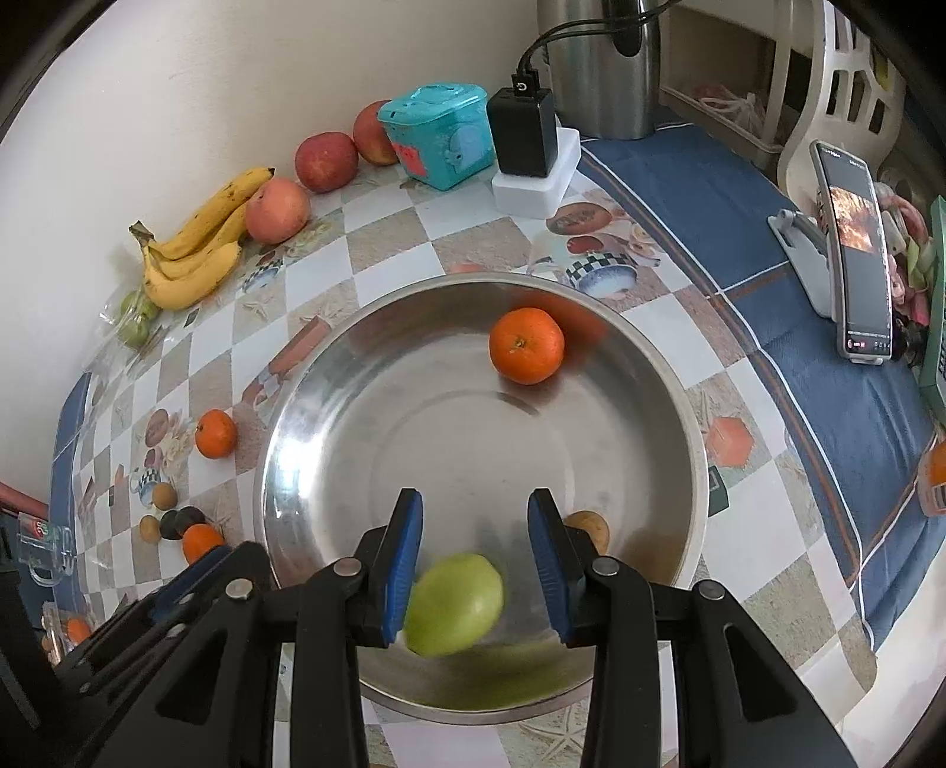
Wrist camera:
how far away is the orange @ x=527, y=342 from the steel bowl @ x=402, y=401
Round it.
8 centimeters or so.
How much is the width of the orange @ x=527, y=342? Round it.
Close to 4 centimeters.
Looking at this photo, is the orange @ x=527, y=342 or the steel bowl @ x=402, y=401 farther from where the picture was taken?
The farther one is the steel bowl.
